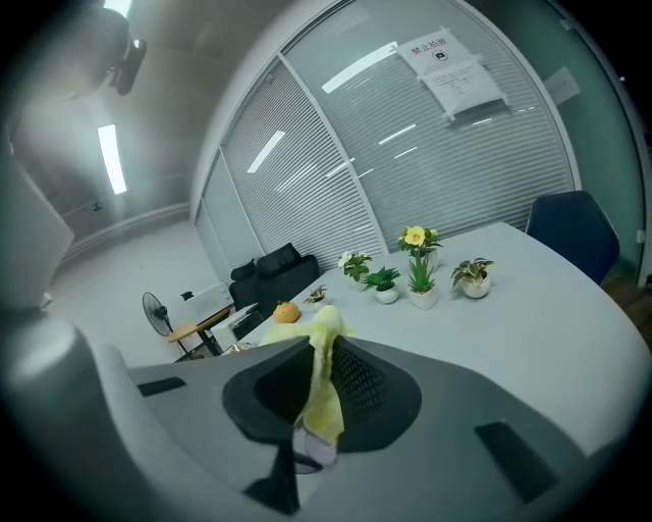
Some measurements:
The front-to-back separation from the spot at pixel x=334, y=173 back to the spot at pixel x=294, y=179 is 16.8 cm.
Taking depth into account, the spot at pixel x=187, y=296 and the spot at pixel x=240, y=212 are 223.2 cm apart.
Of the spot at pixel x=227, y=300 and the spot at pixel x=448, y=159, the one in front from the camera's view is the spot at pixel x=448, y=159.
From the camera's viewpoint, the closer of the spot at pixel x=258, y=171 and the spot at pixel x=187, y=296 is the spot at pixel x=258, y=171.
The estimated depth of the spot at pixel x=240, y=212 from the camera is 153.0 cm.
